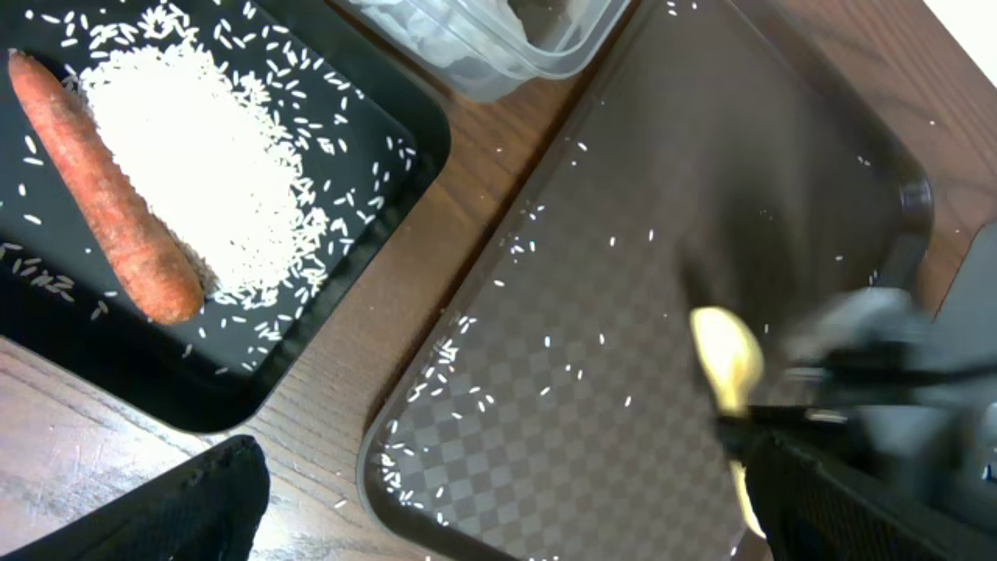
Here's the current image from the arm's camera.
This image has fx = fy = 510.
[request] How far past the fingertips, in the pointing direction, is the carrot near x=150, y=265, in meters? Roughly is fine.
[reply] 0.13 meters
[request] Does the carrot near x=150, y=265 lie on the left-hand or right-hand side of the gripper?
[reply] left
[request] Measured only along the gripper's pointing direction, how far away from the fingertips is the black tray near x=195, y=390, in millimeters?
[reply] 126 millimeters
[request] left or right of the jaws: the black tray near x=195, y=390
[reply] left
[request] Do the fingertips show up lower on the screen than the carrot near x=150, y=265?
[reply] yes
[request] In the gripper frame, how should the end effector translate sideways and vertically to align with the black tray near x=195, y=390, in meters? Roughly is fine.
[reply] left 0.15 meters / down 0.08 meters
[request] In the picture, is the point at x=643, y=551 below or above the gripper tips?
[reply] below
